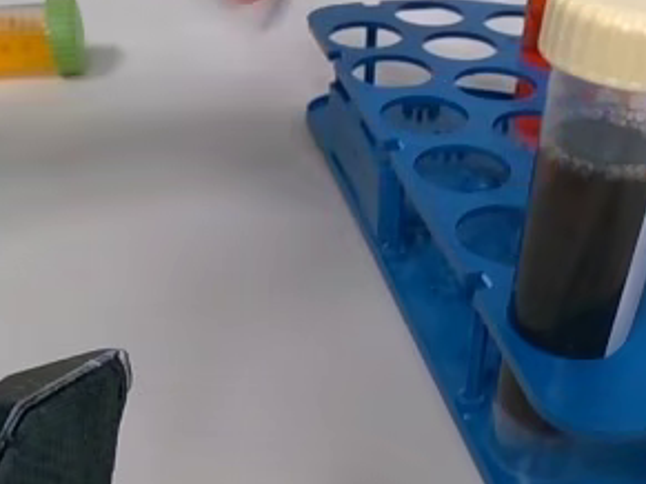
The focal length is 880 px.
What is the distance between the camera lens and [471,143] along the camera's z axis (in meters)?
0.256

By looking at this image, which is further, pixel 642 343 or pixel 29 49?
pixel 29 49

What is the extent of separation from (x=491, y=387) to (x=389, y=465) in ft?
0.110

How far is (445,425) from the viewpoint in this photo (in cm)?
22.0

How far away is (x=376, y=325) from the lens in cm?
25.3

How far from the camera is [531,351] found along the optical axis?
7.03 inches

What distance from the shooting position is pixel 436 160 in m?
0.255

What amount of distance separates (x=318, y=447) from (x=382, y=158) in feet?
0.301

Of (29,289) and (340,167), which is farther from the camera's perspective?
(340,167)

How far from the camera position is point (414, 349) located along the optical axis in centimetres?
24.5

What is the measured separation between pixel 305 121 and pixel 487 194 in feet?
0.490

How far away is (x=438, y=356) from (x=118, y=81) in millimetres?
230

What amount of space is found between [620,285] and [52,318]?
0.516 feet

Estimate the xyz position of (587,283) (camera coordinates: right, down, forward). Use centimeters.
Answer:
(5.1, 0.8, 16.8)

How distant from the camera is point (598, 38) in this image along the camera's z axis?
14.6 centimetres

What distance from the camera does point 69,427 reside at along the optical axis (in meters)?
0.081

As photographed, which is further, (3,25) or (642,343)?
(3,25)

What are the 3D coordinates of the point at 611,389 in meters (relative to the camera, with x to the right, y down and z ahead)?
(0.057, 0.029, 0.169)

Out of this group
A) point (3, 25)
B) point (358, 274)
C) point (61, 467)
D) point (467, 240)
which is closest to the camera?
point (61, 467)

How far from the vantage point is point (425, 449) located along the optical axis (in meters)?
0.211

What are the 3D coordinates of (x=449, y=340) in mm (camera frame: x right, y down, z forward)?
(35, 27, 240)

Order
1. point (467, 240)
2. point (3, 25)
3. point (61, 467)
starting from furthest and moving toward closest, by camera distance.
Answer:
point (3, 25) > point (467, 240) > point (61, 467)

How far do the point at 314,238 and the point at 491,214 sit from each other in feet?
0.259
